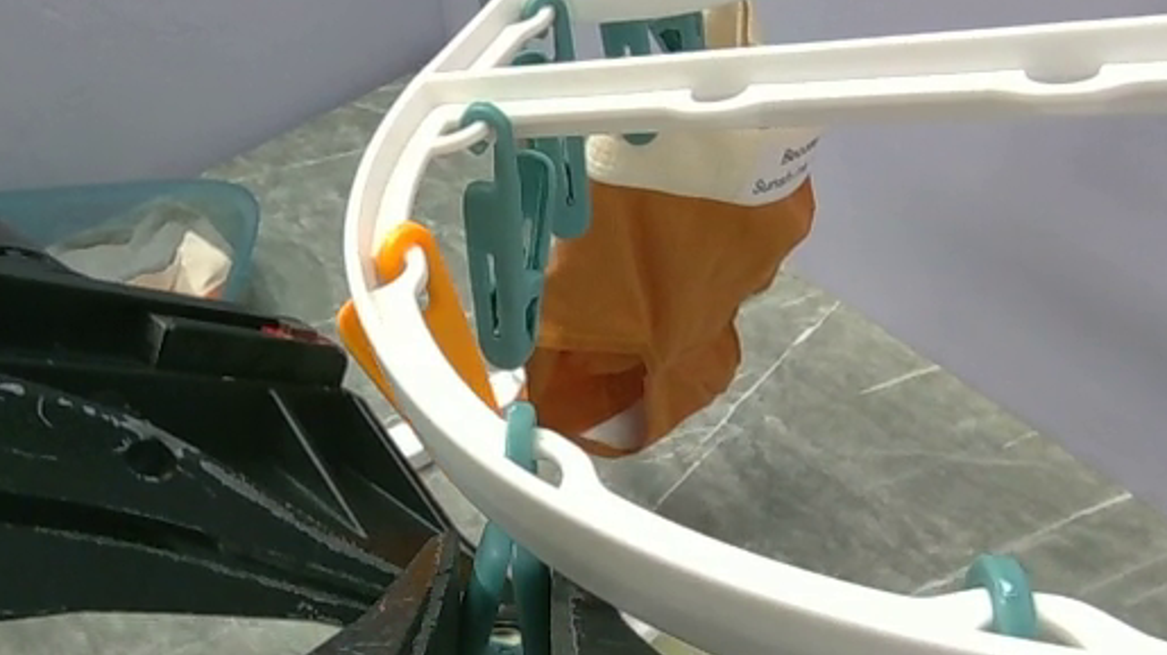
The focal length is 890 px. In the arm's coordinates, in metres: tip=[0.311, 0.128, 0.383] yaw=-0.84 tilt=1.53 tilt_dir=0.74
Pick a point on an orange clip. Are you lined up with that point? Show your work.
Orange clip: pixel (443, 309)
Spot straight below the gripper: (506, 560)
Gap right in the image ≈ -0.012 m
Gap up in the image ≈ 0.047 m
Image right, in the arm's axes = (cos(yaw), sin(yaw)) = (cos(-0.84), sin(-0.84)) = (0.667, -0.745)
Image up, in the arm's axes = (-sin(yaw), cos(yaw)) = (0.745, 0.667)
Move = gap right × image right + gap up × image up = -0.012 × (0.667, -0.745) + 0.047 × (0.745, 0.667) = (0.027, 0.040) m
New position = tip + move = (0.311, 0.128) + (0.027, 0.040) = (0.338, 0.168) m
Length of the move = √(0.027² + 0.040²) = 0.048 m
Lined up (within 0.02 m)? 0.048 ≥ 0.02, so no
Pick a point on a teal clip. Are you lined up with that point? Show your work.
Teal clip: pixel (504, 207)
Spot straight below the gripper: (506, 560)
Gap right in the image ≈ -0.003 m
Gap up in the image ≈ 0.094 m
Image right, in the arm's axes = (cos(yaw), sin(yaw)) = (cos(-0.84), sin(-0.84)) = (0.667, -0.745)
Image up, in the arm's axes = (-sin(yaw), cos(yaw)) = (0.745, 0.667)
Move = gap right × image right + gap up × image up = -0.003 × (0.667, -0.745) + 0.094 × (0.745, 0.667) = (0.068, 0.065) m
New position = tip + move = (0.311, 0.128) + (0.068, 0.065) = (0.379, 0.193) m
Length of the move = √(0.068² + 0.065²) = 0.094 m
Lined up (within 0.02 m)? 0.094 ≥ 0.02, so no
